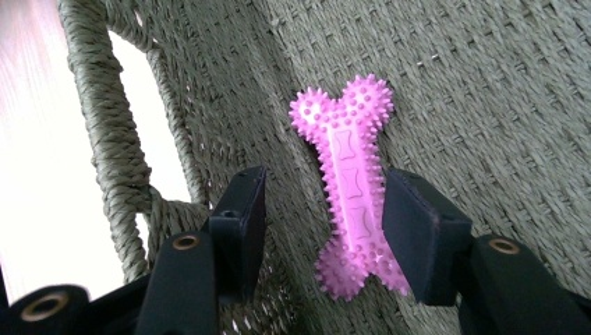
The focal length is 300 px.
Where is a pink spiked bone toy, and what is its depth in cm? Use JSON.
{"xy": [339, 123], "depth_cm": 16.3}
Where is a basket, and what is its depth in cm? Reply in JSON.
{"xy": [482, 63], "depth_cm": 17.3}
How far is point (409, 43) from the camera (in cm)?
18.5
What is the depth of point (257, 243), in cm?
8.5
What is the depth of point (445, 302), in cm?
7.4
